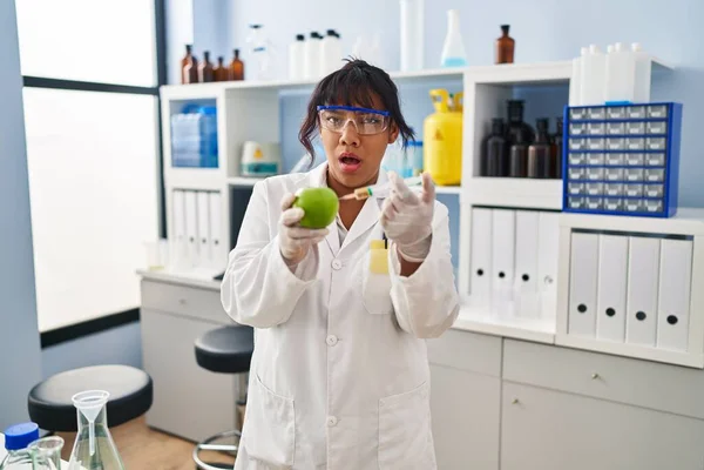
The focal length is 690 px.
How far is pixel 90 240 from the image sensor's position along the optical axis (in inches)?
131

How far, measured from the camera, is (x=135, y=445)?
304 centimetres

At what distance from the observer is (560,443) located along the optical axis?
7.03ft

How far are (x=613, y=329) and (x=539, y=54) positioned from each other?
1100 mm

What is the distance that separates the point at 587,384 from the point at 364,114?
48.3 inches

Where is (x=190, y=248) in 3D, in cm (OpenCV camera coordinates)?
(-75, 6, 319)

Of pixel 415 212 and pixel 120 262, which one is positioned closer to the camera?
pixel 415 212

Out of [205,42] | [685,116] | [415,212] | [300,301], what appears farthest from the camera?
[205,42]

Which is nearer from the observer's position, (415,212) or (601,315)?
(415,212)

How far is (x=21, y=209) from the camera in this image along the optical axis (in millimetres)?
2646

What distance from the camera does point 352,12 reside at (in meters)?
3.01

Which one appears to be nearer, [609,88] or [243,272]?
[243,272]

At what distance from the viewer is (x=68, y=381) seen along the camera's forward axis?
7.52 ft

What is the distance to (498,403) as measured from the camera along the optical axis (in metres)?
2.24

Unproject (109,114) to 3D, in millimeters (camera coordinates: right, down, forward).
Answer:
(-1197, -594, 3385)

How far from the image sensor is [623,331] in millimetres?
2035

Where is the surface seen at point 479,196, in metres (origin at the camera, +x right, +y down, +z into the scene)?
(0.44, -0.13, 2.37)

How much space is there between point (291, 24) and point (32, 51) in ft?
3.79

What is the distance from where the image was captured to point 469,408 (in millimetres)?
2299

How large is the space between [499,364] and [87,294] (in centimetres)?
208

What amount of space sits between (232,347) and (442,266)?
1440 millimetres

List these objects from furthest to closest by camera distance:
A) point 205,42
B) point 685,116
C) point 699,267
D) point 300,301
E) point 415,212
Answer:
point 205,42 > point 685,116 > point 699,267 > point 300,301 > point 415,212

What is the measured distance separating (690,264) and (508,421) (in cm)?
75
